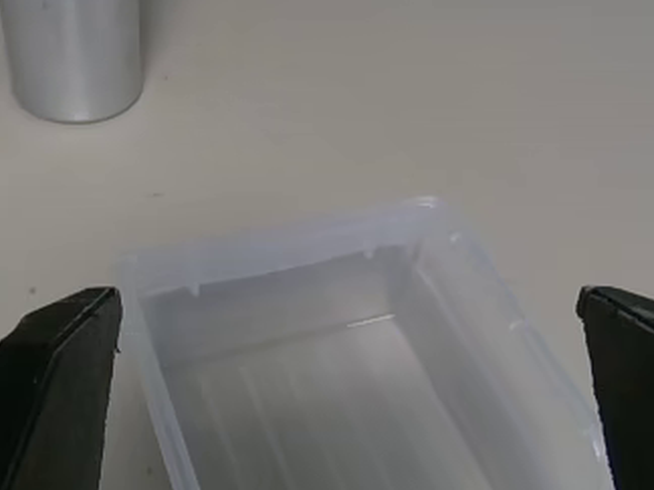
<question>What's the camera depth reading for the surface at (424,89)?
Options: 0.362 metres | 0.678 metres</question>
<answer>0.362 metres</answer>
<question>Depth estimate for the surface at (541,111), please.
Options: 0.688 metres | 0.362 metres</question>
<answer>0.362 metres</answer>
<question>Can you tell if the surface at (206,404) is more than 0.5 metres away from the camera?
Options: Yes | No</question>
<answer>No</answer>
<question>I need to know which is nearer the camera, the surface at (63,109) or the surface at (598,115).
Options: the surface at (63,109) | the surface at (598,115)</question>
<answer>the surface at (63,109)</answer>
